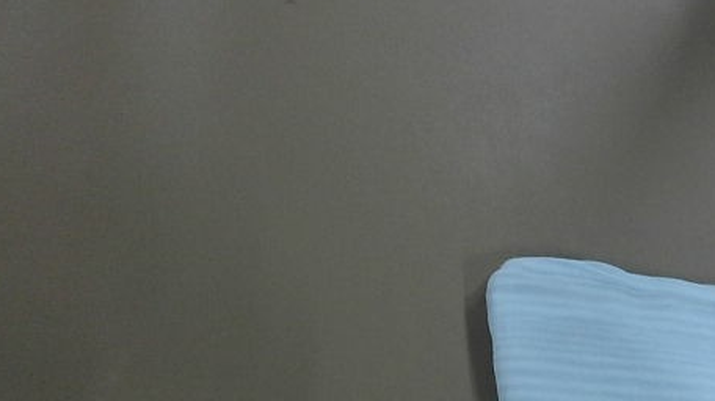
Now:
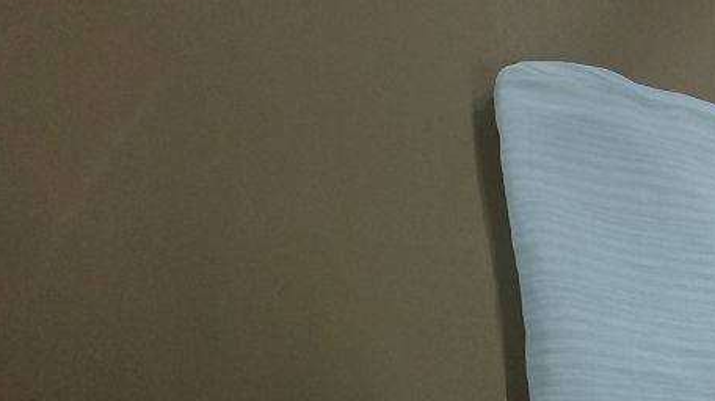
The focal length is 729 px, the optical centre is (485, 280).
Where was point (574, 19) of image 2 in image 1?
[565, 205]
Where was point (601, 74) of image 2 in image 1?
[592, 267]
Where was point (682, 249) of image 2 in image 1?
out of view
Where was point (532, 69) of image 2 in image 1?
[524, 270]
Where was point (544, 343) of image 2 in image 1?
out of view
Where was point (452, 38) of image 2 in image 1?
[446, 239]
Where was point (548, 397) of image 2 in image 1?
out of view
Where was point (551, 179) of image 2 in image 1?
[544, 385]
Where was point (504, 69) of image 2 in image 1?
[496, 272]
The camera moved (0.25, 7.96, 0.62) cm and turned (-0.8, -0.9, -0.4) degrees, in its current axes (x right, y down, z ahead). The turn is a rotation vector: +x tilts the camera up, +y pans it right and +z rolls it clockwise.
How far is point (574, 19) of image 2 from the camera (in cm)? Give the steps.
Match in image 1: (565, 205)
Lens distortion: small
Without the rotation = (565, 205) rotated by (0.8, 0.9, 0.4) degrees = (577, 195)
Disparity in y = 195 - 19 = 176 px
Pixels from centre = 195 - 280 = -85 px
Depth = (focal length × move down - pixels from centre × move ahead) / disparity = (729 × 7.96 - (-85) × 0.62) / 176 = (5802.84 - (-52.7)) / 176 = 5855.54 / 176 = 33.3 cm
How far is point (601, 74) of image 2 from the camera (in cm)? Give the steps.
Match in image 1: (592, 267)
Lens distortion: small
Without the rotation = (592, 267) rotated by (0.8, 0.9, 0.4) degrees = (604, 258)
Disparity in y = 258 - 74 = 184 px
Pixels from centre = 258 - 280 = -22 px
Depth = (focal length × move down - pixels from centre × move ahead) / disparity = (729 × 7.96 - (-22) × 0.62) / 184 = (5802.84 - (-13.64)) / 184 = 5816.48 / 184 = 31.6 cm
